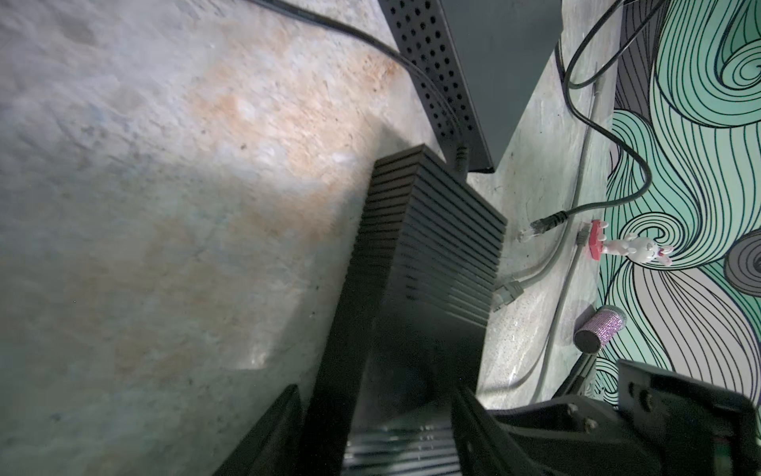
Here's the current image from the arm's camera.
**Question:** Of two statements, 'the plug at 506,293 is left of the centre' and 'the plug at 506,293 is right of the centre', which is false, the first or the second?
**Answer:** the first

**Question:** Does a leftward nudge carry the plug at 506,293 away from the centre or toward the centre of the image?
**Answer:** toward the centre

